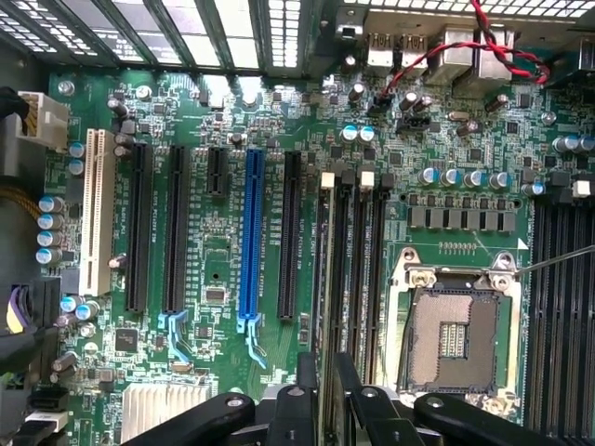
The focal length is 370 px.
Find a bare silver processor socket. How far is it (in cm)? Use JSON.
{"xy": [457, 335], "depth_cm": 20.7}
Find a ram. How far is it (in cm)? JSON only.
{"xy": [326, 279], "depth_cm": 20.3}
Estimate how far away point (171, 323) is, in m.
0.189
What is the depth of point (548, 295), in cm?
20.9
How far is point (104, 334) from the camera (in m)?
0.201
